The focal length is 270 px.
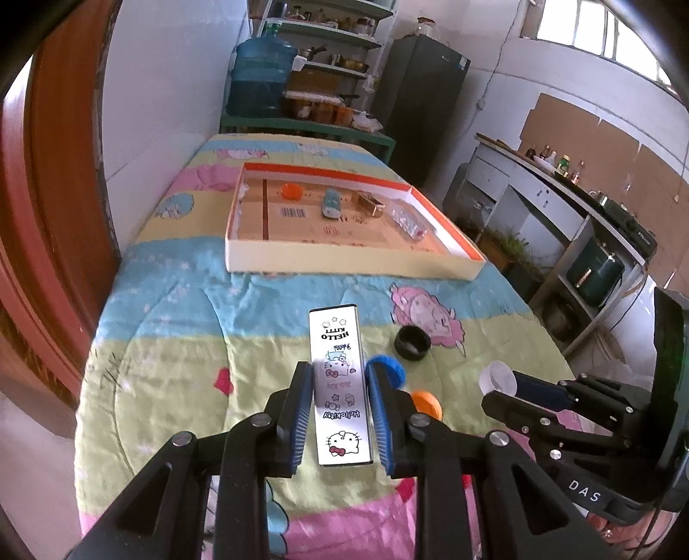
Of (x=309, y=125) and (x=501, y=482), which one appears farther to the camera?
(x=309, y=125)

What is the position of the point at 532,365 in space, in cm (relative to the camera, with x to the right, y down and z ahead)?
(21.4, 7.3, 23.4)

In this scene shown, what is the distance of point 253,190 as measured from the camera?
13.49 inches

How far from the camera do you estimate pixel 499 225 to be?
1.307 metres

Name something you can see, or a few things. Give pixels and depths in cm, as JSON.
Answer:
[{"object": "flat white case", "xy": [341, 387], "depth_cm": 11.5}]

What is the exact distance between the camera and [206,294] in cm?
19.5

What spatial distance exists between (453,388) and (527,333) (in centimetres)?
16.9

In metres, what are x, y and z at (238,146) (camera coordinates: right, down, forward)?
(-0.246, -0.369, 0.522)

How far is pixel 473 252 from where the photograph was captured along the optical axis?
1.044 ft

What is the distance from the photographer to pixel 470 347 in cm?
22.9

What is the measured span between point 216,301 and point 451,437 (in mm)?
186

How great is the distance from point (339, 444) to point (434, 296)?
0.200 metres

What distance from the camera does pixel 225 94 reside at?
0.767 metres

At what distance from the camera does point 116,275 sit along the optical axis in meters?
0.180

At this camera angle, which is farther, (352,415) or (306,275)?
(306,275)

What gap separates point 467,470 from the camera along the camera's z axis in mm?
63

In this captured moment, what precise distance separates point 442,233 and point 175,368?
14.84 inches

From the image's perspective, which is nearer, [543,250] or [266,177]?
[266,177]
